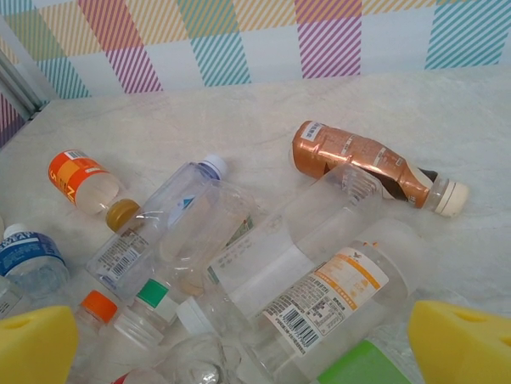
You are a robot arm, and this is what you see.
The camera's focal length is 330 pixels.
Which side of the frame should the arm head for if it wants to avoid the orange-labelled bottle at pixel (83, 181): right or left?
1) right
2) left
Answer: 1
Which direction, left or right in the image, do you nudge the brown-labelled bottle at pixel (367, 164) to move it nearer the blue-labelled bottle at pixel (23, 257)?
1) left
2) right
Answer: 1
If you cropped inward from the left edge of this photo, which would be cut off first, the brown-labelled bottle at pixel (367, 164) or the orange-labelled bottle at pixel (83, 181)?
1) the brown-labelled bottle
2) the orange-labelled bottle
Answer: 2
